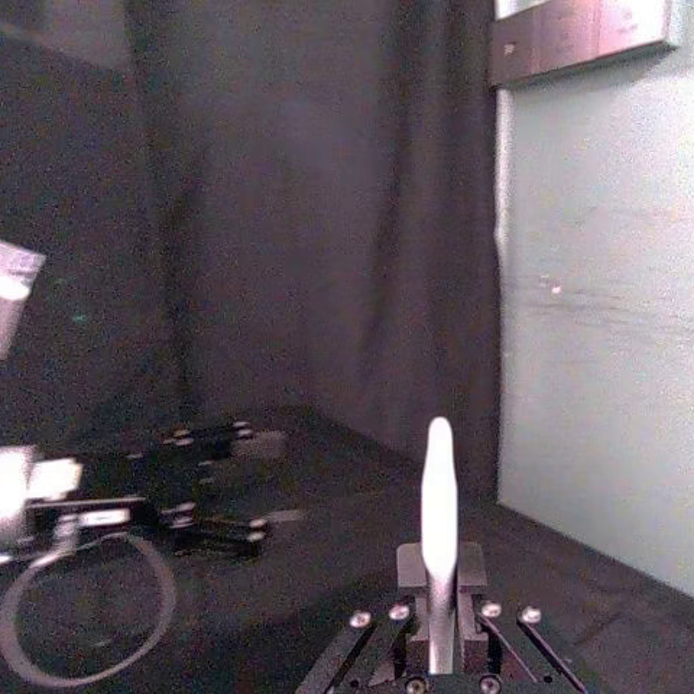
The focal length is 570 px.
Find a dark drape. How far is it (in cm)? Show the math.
Location: (321, 130)
Endpoints: (165, 250), (494, 244)
Size in the image = sqrt((494 - 165)**2 + (250 - 244)**2) = 329 px
True size ~ 47.3 cm
Depth = focal length * true size / size in the image = 570 * 47.3 / 329 = 81.9 cm
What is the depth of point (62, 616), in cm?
40.0
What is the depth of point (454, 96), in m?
0.831
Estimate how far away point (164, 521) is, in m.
0.324
